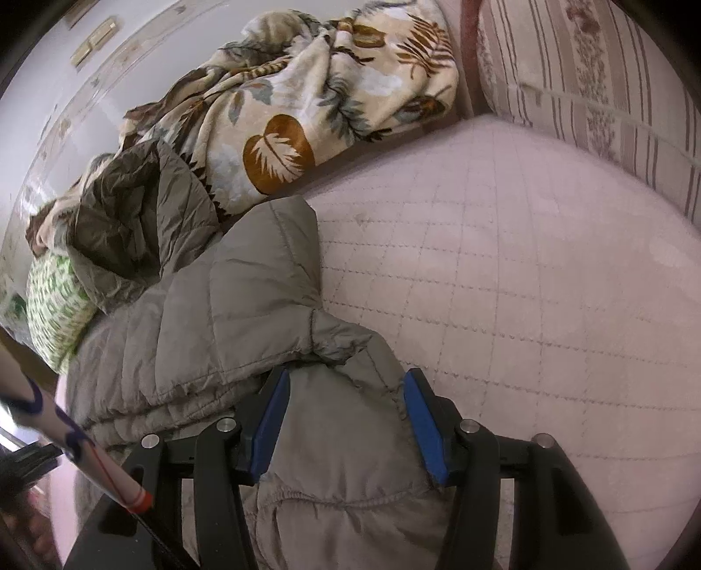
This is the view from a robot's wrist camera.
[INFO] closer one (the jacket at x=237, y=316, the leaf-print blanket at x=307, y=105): The jacket
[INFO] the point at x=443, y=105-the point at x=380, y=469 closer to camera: The point at x=380, y=469
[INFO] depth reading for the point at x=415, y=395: 10.0 cm
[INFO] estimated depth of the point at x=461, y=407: 14.8 cm
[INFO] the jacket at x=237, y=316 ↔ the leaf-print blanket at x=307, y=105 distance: 32.0 cm
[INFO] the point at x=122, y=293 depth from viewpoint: 31.9 cm
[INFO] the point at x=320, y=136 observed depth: 32.3 cm
